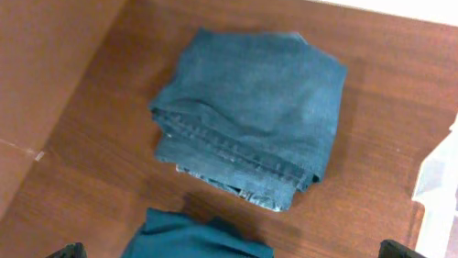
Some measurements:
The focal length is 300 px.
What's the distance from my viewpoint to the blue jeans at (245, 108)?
421 mm

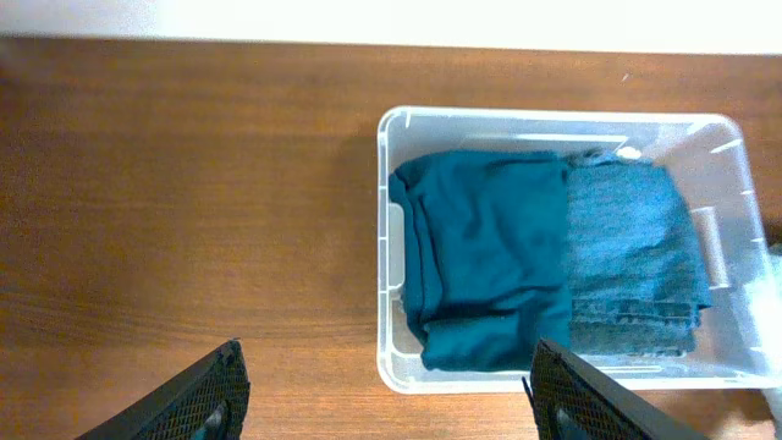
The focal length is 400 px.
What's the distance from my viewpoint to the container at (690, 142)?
454 mm

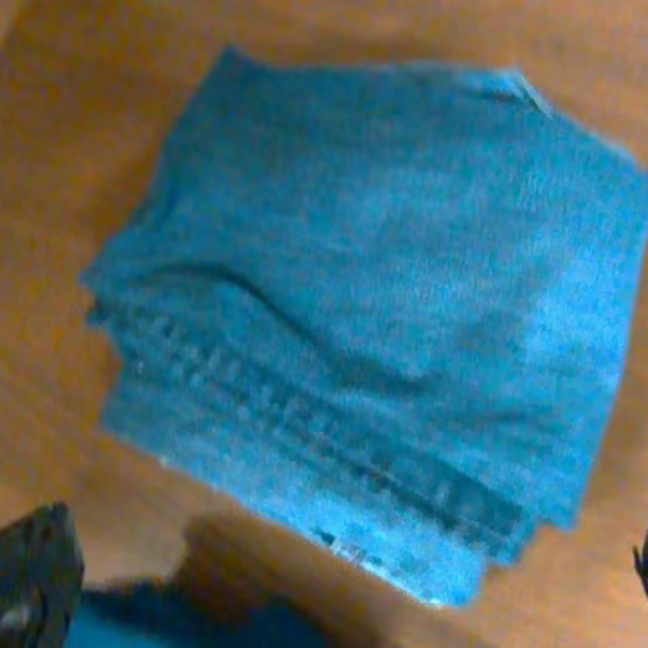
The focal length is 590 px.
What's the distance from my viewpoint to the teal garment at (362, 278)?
278 mm

